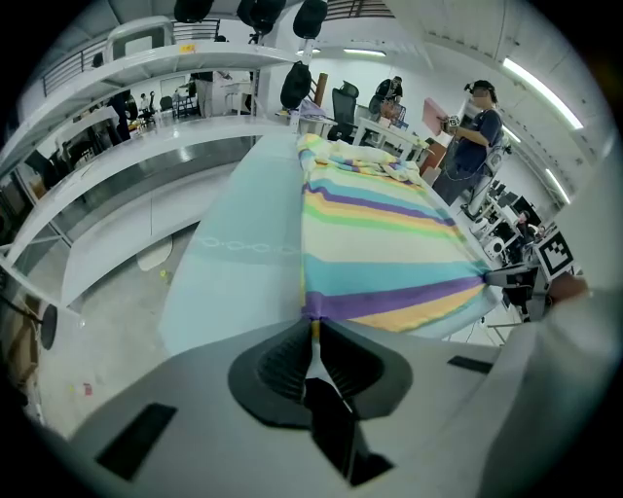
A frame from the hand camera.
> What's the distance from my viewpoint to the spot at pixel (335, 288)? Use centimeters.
14 cm
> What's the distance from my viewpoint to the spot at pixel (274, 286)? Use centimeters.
13 cm
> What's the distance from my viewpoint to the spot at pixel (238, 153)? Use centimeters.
114 cm
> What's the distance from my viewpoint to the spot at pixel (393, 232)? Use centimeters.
21 cm
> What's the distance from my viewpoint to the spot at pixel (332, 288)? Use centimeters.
14 cm
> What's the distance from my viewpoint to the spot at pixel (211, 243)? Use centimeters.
13 cm
